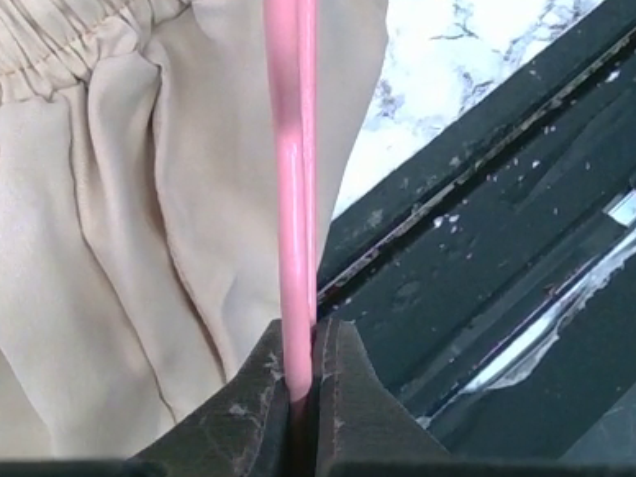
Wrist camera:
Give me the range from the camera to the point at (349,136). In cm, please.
22.7
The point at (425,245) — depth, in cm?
25.8
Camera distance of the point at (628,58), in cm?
27.3
